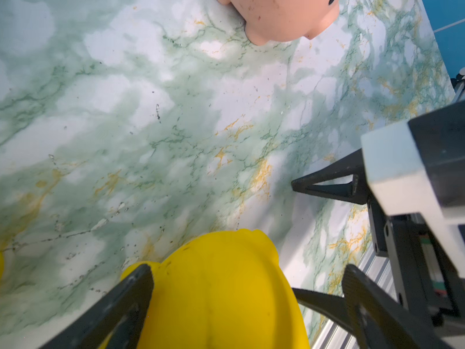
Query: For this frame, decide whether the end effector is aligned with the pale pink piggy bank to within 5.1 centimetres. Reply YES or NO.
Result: NO
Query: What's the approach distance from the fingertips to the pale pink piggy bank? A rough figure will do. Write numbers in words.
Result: Fourteen centimetres
